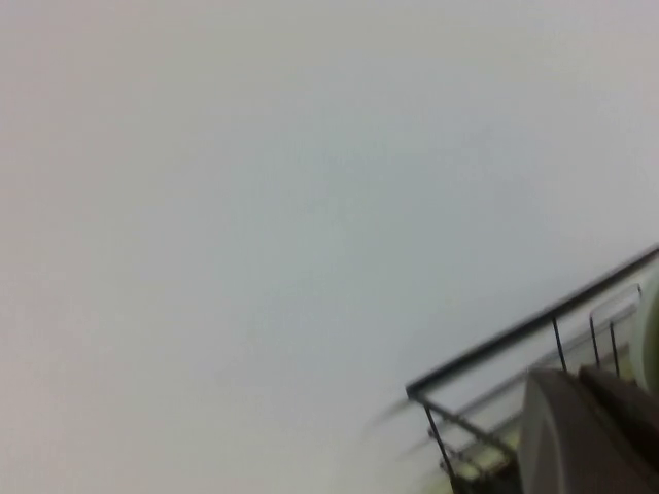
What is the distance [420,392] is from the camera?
56.8 cm

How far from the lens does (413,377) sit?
56.1 centimetres

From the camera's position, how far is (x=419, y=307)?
546 millimetres

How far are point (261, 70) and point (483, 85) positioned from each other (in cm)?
19.6

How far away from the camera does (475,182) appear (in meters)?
0.54

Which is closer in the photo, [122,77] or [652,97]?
[122,77]

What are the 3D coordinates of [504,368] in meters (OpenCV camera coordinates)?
(0.174, 0.110, 0.607)

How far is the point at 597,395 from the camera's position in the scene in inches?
3.88

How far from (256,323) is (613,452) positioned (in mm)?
412

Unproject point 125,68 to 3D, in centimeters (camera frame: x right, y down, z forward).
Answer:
(-12.8, -12.0, 40.1)

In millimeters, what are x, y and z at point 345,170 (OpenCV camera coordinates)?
(16, -67, 485)

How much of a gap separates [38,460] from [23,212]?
0.18 meters

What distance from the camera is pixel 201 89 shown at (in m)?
0.42

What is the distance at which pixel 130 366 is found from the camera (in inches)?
17.63

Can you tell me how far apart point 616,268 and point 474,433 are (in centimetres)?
28.3

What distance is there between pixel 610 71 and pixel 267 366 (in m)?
0.41

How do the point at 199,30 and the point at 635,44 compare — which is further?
the point at 635,44

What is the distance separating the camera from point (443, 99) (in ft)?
1.67

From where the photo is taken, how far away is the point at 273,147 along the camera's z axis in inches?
17.90

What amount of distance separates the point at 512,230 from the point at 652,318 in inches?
5.65
